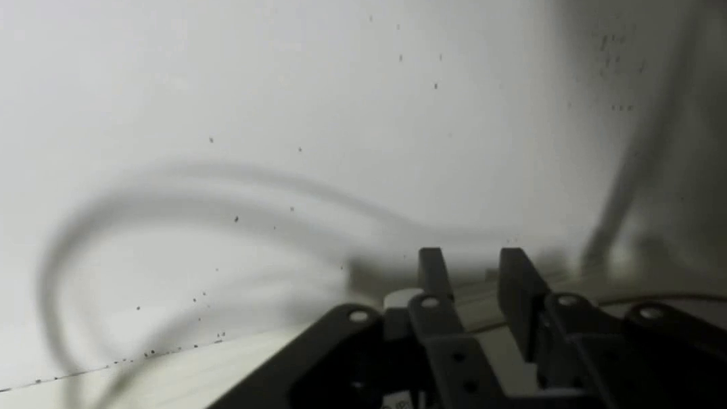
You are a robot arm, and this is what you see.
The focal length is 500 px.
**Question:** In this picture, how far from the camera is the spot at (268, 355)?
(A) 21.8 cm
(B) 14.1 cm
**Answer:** (A)

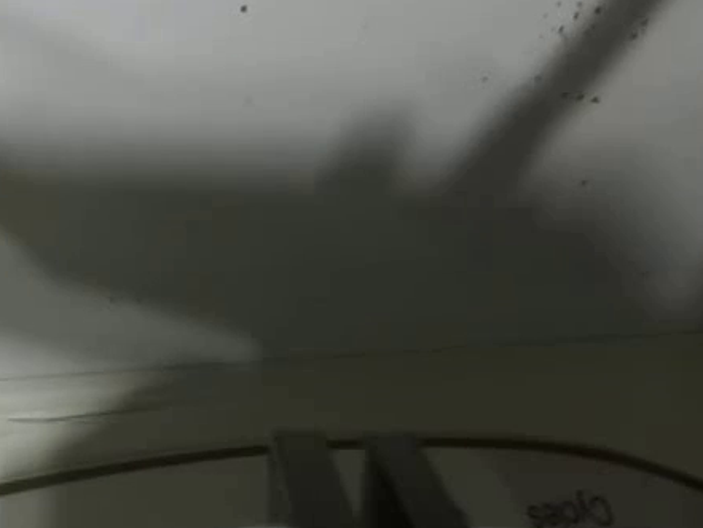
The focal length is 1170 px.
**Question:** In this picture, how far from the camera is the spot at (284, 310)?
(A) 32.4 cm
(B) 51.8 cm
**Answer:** (A)

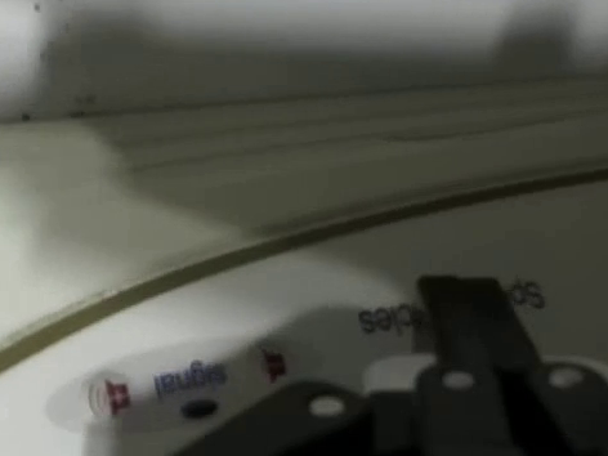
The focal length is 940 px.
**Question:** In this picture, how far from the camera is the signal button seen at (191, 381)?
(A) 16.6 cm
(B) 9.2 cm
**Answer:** (A)

